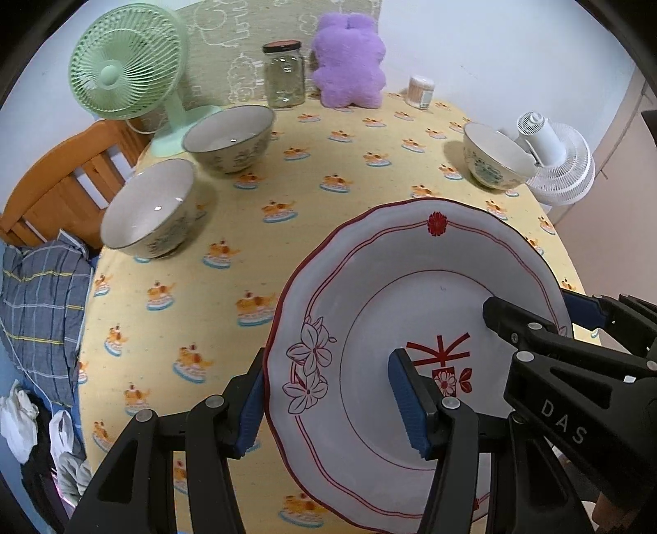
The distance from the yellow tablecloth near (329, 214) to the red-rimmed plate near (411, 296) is 17 cm.
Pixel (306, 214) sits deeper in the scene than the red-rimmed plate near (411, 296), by 14 cm.
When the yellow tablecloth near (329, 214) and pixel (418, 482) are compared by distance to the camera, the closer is pixel (418, 482).
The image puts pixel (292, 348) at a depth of 10 cm.
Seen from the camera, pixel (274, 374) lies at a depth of 10 cm.
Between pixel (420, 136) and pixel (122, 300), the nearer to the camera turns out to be pixel (122, 300).
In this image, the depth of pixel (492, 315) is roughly 12 cm.
